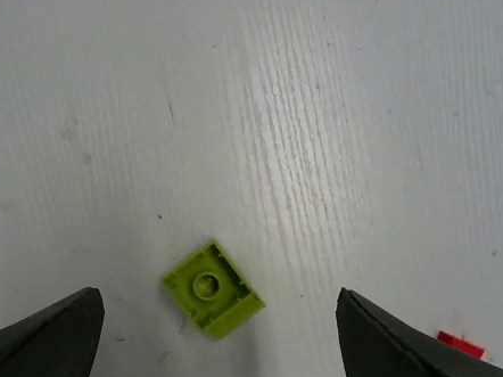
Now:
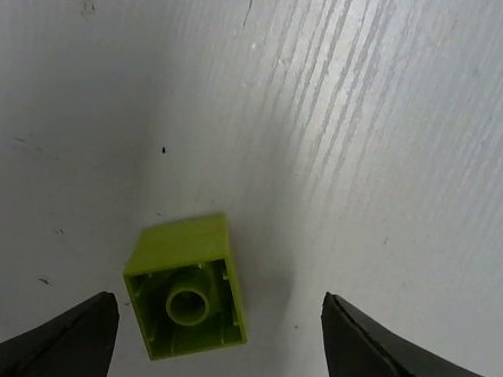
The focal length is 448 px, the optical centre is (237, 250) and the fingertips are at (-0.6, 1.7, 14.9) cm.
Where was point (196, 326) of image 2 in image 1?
[221, 300]
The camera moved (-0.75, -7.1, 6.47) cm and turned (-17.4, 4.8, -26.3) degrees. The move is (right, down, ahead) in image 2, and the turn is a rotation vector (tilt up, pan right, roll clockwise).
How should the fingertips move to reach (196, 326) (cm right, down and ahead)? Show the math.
In image 1: (221, 300)
Lens distortion: small
With the camera's turn undone = (221, 300) rotated by (17.4, -4.8, 26.3) degrees = (194, 146)
Disparity in y = 146 − 326 = -180 px
Pixels from centre = 146 − 250 = -104 px
Depth = (focal length × move down − pixels from centre × move ahead) ÷ disparity = (448 × (-7.1) − (-104) × 6.47) ÷ (-180) = (-3180.8 − (-672.88)) ÷ (-180) = -2507.92 ÷ (-180) = 13.9 cm
Right of the camera = (x − centre x) × depth ÷ focal length = (196 − 237) × 13.9 ÷ 448 = -1.3 cm
Down from the camera = (y − centre y) × depth ÷ focal length = (326 − 250) × 13.9 ÷ 448 = 2.4 cm
Offset = (right, down, depth) − fingertips = (-1.3, 2.4, 13.9) − (-0.6, 1.7, 14.9) = (-0.7, 0.7, -1.0) cm
If I closed now, would that point be between the fingertips? yes
